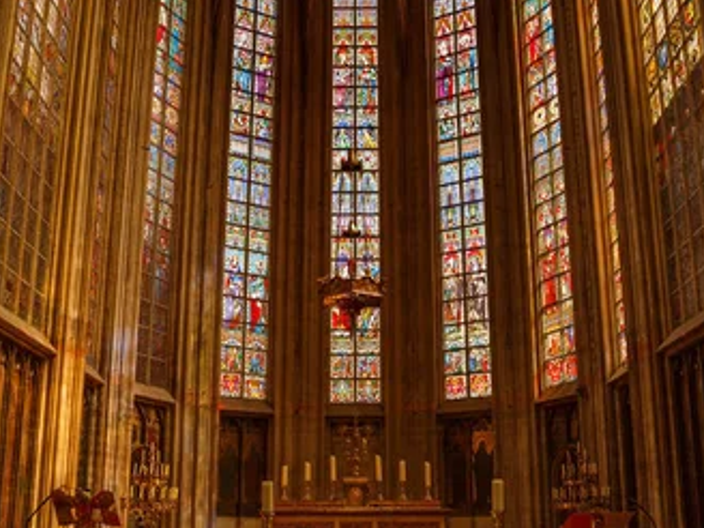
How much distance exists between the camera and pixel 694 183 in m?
15.9

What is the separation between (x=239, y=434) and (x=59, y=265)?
8145mm

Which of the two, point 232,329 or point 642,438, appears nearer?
point 642,438

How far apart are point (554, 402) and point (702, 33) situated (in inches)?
425

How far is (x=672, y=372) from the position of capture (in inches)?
672

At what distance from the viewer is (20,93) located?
16.0 m

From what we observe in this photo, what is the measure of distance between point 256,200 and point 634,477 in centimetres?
1223

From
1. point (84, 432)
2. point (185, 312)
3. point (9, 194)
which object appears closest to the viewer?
point (9, 194)

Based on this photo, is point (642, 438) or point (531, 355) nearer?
point (642, 438)

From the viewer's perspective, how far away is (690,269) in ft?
52.9

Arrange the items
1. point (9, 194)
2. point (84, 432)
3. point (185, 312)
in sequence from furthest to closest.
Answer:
point (185, 312) > point (84, 432) > point (9, 194)

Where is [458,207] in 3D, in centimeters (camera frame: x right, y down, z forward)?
(286, -153, 2579)

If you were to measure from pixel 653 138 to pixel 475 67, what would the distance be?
30.8 feet

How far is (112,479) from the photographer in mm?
19817

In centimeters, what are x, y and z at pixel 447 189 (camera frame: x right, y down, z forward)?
(259, -201, 2603)

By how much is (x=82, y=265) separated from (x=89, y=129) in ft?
8.99

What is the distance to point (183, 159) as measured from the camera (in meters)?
24.3

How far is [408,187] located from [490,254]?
3084 millimetres

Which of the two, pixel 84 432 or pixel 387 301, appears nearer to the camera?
pixel 84 432

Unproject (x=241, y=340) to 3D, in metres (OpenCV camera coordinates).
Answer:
(-2.86, 1.98, 24.73)

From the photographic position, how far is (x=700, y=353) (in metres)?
15.6

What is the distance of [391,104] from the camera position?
26.9m

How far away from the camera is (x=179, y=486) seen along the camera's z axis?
2232 centimetres
